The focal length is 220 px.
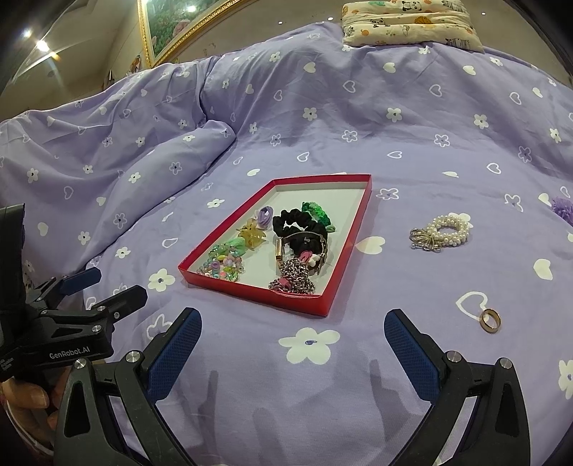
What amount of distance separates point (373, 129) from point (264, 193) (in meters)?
0.335

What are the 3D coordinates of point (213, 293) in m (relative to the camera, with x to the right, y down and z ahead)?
(-0.089, 0.054, 0.237)

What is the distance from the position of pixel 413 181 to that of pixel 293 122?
403 mm

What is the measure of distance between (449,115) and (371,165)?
11.02 inches

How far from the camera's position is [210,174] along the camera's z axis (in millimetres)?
685

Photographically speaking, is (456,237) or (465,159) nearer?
(456,237)

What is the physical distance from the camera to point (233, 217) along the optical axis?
1.217 ft

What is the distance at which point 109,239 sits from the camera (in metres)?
0.466

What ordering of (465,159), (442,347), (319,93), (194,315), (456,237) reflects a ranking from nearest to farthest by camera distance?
(194,315)
(442,347)
(456,237)
(465,159)
(319,93)

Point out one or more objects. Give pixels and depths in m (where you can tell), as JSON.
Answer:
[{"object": "pearl bracelet", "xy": [444, 233]}, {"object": "patterned pillow", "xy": [408, 21]}, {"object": "silver chain", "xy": [293, 280]}, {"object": "red tray", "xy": [251, 295], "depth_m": 0.213}, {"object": "gold ring", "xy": [489, 320]}, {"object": "black scrunchie", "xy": [286, 222], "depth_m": 0.312}]

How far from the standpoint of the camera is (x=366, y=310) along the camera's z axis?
0.588 ft

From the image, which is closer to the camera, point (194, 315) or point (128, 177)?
point (194, 315)

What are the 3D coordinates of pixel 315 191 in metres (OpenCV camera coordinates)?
(0.048, -0.105, 0.420)

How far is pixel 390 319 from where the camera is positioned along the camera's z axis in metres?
0.099

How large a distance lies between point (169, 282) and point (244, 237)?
0.425 ft

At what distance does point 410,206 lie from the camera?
0.991ft

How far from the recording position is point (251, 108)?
66.0 cm

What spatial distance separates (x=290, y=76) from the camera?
529 mm
